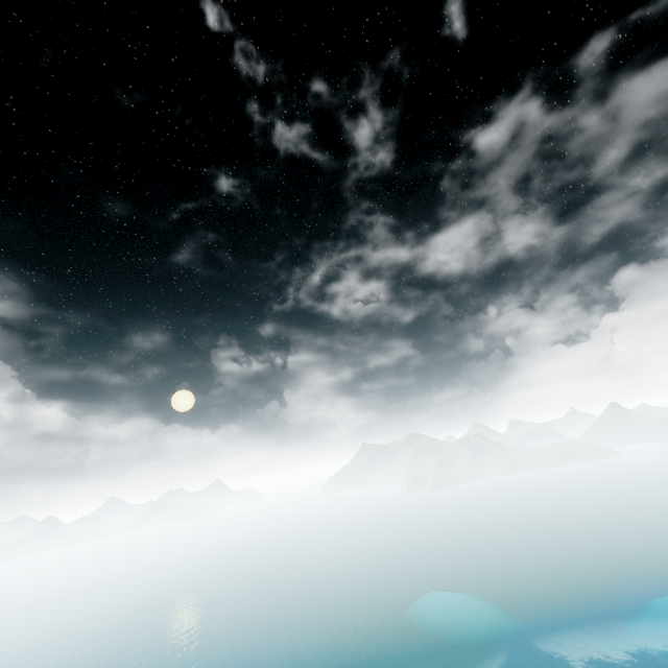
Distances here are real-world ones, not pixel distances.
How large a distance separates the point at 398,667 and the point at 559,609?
39.9 meters

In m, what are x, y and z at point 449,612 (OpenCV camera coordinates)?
(26.42, 63.71, 76.50)

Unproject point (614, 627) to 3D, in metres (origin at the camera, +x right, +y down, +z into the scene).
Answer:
(54.28, 56.90, 64.69)

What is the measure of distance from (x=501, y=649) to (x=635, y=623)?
24.8 m

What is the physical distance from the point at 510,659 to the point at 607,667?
15812 millimetres

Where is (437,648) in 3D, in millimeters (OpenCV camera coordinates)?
(21785, 66012, 70062)

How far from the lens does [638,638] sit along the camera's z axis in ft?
192

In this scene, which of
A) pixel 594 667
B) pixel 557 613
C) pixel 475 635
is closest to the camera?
pixel 594 667

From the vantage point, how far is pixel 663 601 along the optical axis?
6444cm

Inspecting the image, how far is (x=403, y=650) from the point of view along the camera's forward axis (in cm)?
7638

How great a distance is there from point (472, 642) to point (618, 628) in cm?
2706

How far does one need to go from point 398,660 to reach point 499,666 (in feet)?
76.5

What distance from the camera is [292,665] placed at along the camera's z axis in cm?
7831

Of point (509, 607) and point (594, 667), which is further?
point (509, 607)

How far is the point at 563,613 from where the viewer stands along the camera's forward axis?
75688mm

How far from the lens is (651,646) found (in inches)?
2210

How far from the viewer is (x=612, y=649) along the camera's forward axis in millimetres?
57406

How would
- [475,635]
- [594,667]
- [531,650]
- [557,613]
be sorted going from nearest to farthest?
[594,667], [531,650], [475,635], [557,613]

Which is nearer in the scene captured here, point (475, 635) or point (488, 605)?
point (475, 635)

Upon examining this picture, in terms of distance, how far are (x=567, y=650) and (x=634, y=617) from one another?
16435mm

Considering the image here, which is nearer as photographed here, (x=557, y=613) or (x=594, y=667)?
(x=594, y=667)

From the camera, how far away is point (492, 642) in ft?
219

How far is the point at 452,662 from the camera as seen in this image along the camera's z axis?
216 ft
